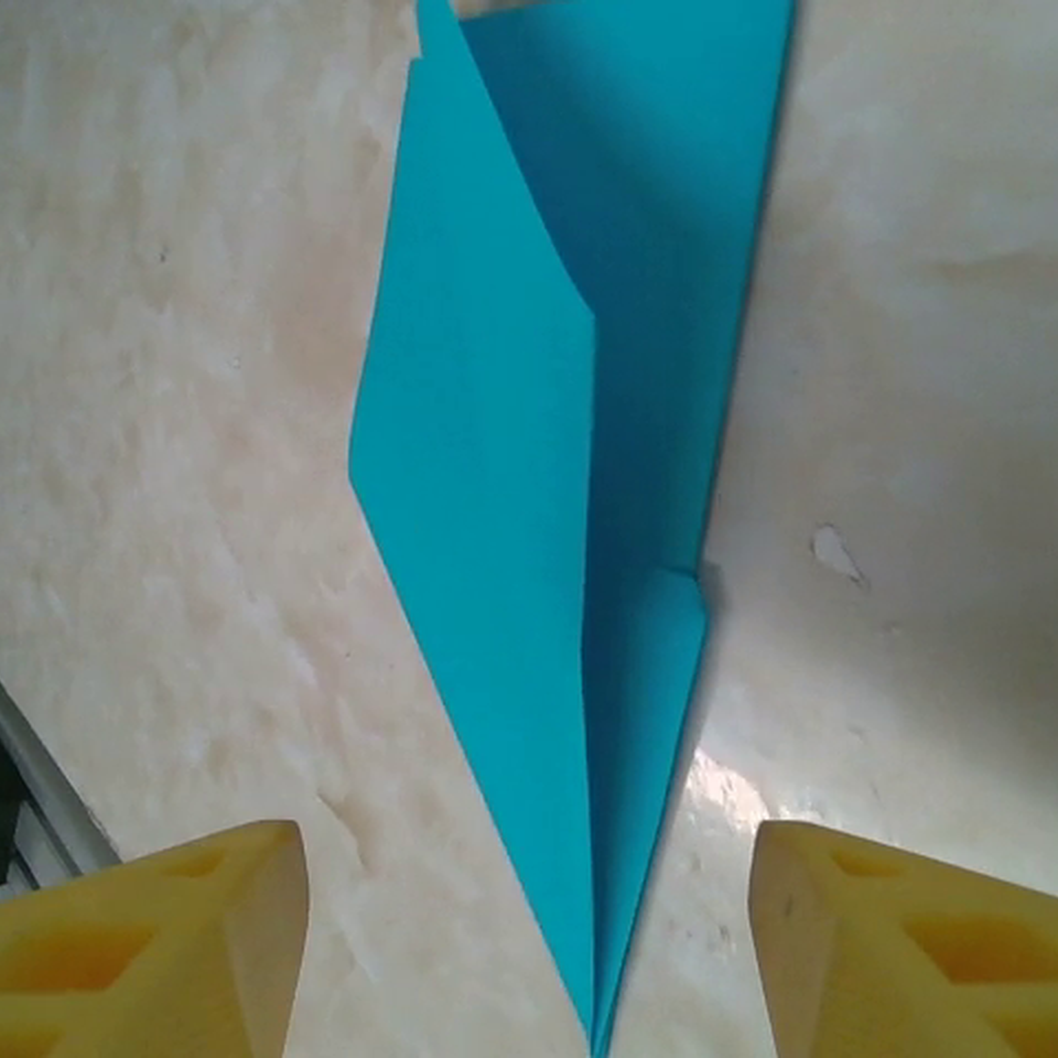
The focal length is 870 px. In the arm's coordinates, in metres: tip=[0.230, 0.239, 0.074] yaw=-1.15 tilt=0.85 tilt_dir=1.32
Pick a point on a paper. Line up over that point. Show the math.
Paper: pixel (585, 148)
Where the gripper would land: (787, 764)
Error right in the image ~ -0.037 m
Error up in the image ~ 0.112 m
Image right, in the arm's axes = (cos(yaw), sin(yaw)) = (cos(-1.15), sin(-1.15)) = (0.408, -0.913)
Image up, in the arm's axes = (-sin(yaw), cos(yaw)) = (0.913, 0.408)
Move = error right * image right + error up * image up = -0.037 * (0.408, -0.913) + 0.112 * (0.913, 0.408) = (0.087, 0.079) m
Target = tip + move = (0.230, 0.239) + (0.087, 0.079) = (0.317, 0.318) m
Distance to move = sqrt(0.087**2 + 0.079**2) = 0.118 m
Already lined up (within 0.02 m)? 0.118 >= 0.02, so no
